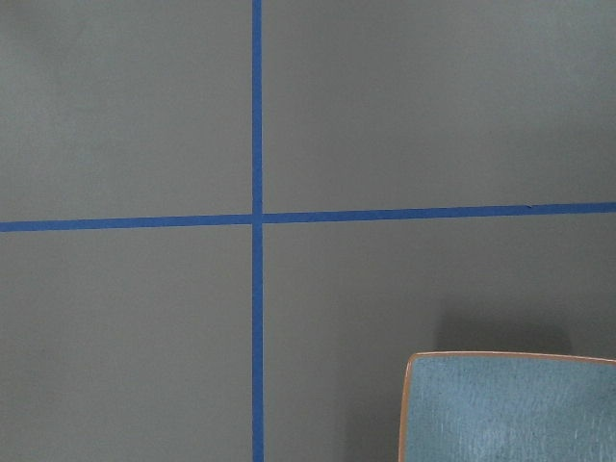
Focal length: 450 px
The distance between the lens and the point at (591, 433) is 35 centimetres.
The distance between the lens and the point at (101, 423) is 42 centimetres.
The distance between the lens and the point at (238, 389) is 42 centimetres.
The distance between the lens and the point at (590, 349) is 41 centimetres.
The distance between the lens and the point at (297, 398) is 42 centimetres.
The distance between the lens and the point at (117, 248) is 45 centimetres.
From the lens, the point at (408, 432) is about 35 centimetres away.
Between the point at (101, 423) and the point at (297, 398), the distance is 19 centimetres.
